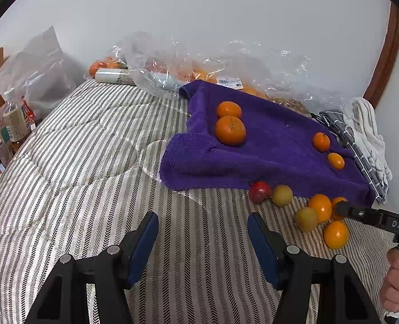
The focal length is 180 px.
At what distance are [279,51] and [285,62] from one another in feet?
0.113

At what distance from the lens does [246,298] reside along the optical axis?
0.099m

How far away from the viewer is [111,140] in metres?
0.187

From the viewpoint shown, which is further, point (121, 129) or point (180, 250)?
point (121, 129)

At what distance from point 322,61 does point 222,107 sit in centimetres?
45.5

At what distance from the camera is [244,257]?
0.412 feet

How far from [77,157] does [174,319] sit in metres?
0.174

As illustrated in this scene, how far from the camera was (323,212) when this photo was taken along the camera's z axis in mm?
157

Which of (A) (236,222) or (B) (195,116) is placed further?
(B) (195,116)

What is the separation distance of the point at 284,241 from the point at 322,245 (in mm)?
128

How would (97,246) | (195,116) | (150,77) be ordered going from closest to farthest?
(97,246) → (195,116) → (150,77)

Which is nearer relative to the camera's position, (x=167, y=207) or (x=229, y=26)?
(x=167, y=207)

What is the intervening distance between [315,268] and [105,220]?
0.144 metres

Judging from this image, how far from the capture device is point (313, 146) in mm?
309

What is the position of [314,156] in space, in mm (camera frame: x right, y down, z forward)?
(216, -13, 282)

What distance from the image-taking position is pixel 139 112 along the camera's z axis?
0.243 meters

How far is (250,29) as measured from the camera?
1.145ft

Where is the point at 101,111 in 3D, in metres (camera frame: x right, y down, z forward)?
(-0.146, -0.075, 0.224)

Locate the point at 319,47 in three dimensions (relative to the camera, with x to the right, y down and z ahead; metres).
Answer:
(0.372, -0.367, 0.364)

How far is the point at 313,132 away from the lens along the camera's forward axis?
1.132ft

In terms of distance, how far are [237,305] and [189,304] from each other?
0.118ft

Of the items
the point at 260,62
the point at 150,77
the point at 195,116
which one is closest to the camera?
the point at 195,116

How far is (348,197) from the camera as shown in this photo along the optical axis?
0.209 meters
